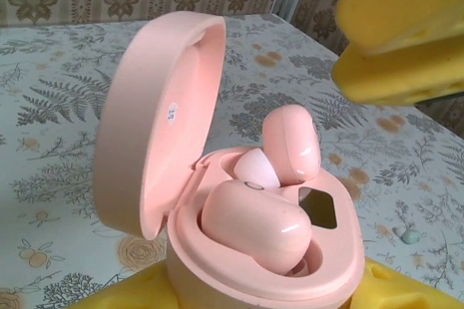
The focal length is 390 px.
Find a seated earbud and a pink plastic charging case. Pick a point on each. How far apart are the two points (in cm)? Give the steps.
Seated earbud: at (247, 218), depth ≈ 6.8 cm
Pink plastic charging case: at (155, 181), depth ≈ 8.0 cm
Difference in the image plane ≈ 2.0 cm
Depth difference = 8.0 − 6.8 = 1.2 cm
Straight-line distance = √(difference in the image plane² + depth difference²) = √(2.0² + 1.2²) = 2.3 cm
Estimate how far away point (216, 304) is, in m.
0.063
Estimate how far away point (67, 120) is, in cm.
42.2
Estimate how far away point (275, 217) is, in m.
0.068
